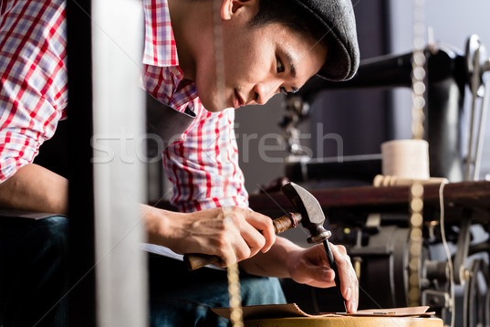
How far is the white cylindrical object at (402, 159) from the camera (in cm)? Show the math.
Endpoints: (381, 159), (429, 159)
Real size ≈ 8.3 cm
Size in pixels = 429 − 381 = 48 px
Focal length ≈ 1180 px
Depth = focal length × real size ÷ size in pixels = 1180 × 8.3 ÷ 48 = 204.0 cm
